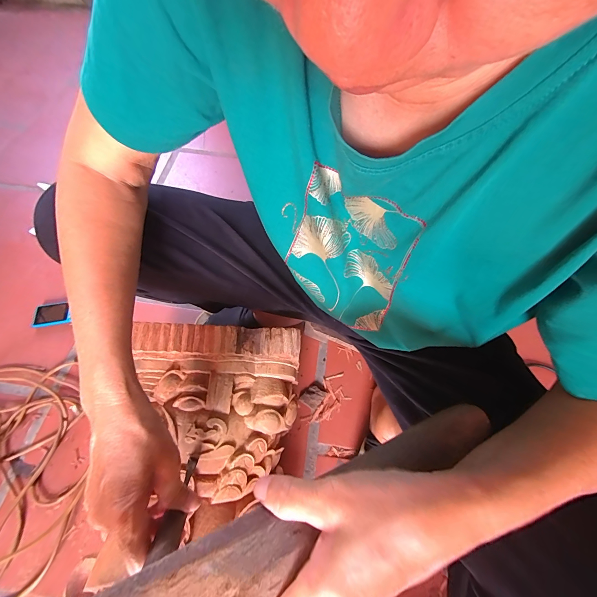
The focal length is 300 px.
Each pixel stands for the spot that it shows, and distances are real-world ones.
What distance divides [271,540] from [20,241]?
916 mm

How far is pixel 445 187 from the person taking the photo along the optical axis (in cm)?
18.1

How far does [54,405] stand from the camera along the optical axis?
1.850ft

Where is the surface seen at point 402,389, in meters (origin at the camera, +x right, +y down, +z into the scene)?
(0.121, 0.105, 0.345)

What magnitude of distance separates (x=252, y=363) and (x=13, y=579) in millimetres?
500

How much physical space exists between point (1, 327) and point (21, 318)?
0.038m

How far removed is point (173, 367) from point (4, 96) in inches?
55.90

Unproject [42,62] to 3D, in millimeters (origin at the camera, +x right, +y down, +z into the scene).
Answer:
(-1046, -966, 1213)

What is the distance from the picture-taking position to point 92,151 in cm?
24.8

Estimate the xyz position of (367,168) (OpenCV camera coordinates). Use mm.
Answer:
(42, -79, 180)

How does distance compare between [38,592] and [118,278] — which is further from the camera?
[38,592]

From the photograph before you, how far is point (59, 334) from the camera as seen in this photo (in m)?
0.643

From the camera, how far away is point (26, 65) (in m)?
1.205

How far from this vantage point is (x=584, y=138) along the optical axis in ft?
0.434

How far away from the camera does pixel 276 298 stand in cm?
41.9

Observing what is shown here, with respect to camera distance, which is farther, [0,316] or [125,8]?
[0,316]

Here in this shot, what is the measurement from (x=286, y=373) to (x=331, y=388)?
208 mm

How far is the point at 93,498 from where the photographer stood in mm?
222

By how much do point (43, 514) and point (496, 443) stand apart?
0.681 m

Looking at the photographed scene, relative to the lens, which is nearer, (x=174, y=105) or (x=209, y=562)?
(x=209, y=562)

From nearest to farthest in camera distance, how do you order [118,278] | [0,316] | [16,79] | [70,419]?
[118,278]
[70,419]
[0,316]
[16,79]

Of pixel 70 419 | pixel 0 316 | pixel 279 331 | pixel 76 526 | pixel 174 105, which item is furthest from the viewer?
pixel 0 316

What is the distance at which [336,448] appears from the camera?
545mm
